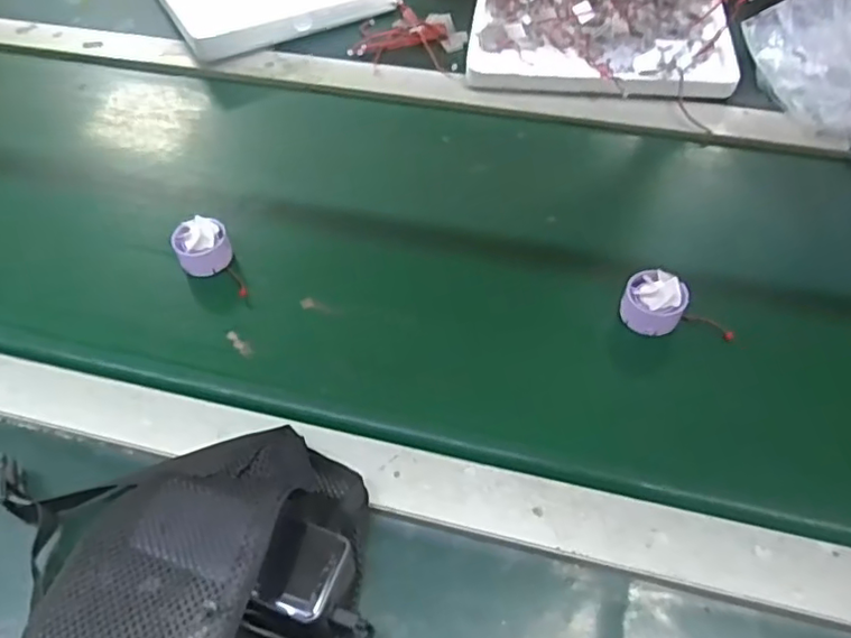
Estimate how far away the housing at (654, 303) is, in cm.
53.8
